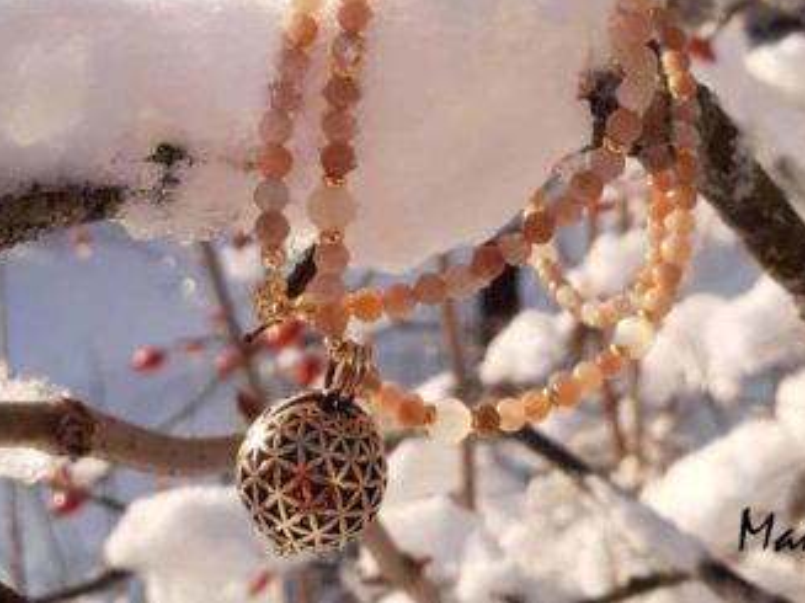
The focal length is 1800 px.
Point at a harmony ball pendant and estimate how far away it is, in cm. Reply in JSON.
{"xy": [316, 463], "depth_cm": 22.2}
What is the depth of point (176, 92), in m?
0.20
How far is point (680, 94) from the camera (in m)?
0.24
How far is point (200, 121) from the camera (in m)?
0.20
